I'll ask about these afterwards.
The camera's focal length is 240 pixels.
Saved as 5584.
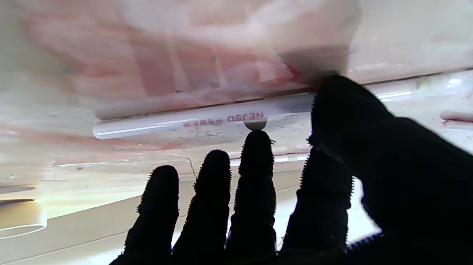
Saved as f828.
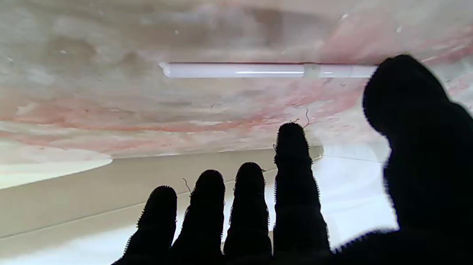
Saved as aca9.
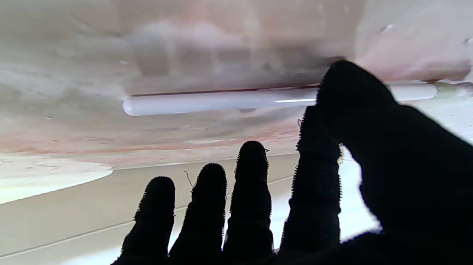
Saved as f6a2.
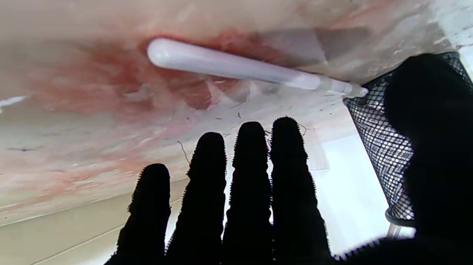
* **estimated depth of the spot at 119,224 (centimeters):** 38
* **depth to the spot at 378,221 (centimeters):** 52
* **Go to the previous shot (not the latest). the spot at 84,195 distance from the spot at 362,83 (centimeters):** 35
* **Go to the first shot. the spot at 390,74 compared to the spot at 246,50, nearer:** spot at 246,50
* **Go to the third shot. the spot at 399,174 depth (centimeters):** 5
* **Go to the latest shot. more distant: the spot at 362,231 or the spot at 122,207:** spot at 362,231
